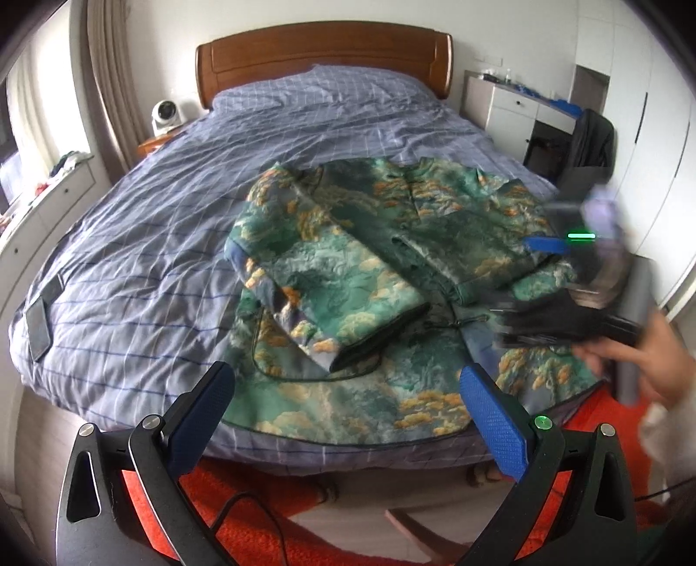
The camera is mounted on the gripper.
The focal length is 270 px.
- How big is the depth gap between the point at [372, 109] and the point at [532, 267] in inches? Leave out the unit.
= 30.3
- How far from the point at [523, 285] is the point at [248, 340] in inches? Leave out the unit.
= 14.7
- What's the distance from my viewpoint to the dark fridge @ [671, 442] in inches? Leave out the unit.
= No dark fridge visible.
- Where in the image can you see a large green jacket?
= [373, 243]
